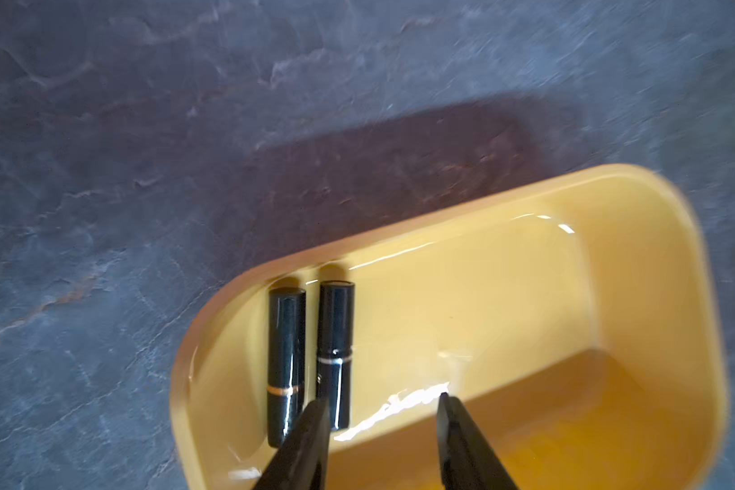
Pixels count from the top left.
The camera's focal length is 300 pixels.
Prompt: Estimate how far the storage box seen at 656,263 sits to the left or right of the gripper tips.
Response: 14.8 cm right

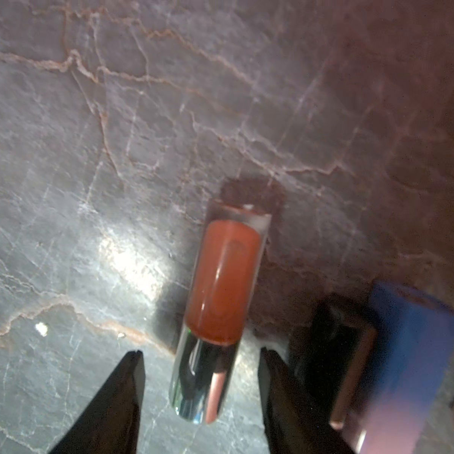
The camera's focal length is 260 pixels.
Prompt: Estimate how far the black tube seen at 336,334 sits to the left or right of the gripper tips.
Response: 4.5 cm right

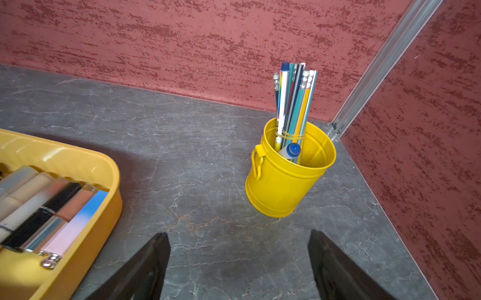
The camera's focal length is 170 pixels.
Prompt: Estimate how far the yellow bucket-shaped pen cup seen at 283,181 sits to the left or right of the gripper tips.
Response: 5.6 cm right

